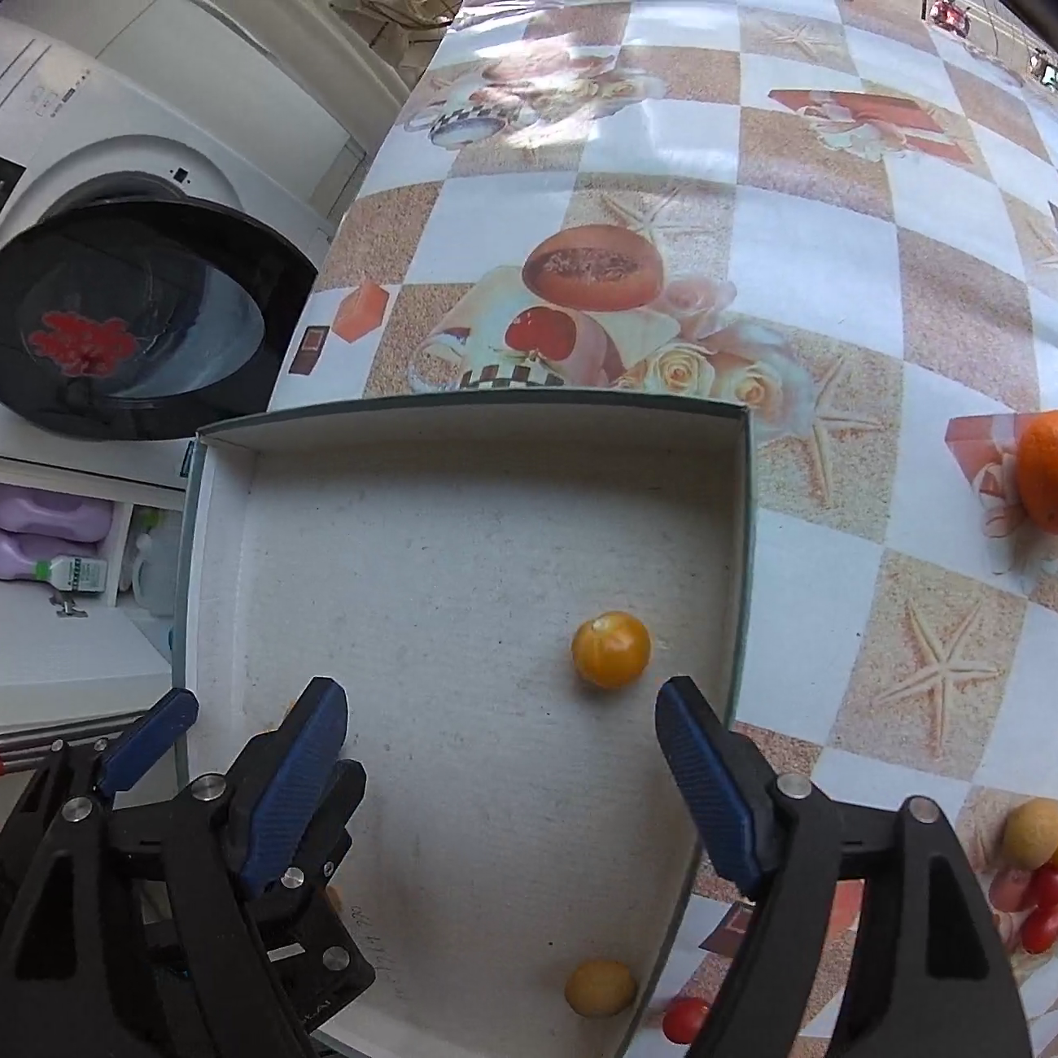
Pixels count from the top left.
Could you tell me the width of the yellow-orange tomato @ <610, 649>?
2.3 centimetres
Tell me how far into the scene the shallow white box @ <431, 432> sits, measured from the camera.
16.5 centimetres
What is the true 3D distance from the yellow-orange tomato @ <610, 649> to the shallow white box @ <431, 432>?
9.1 centimetres
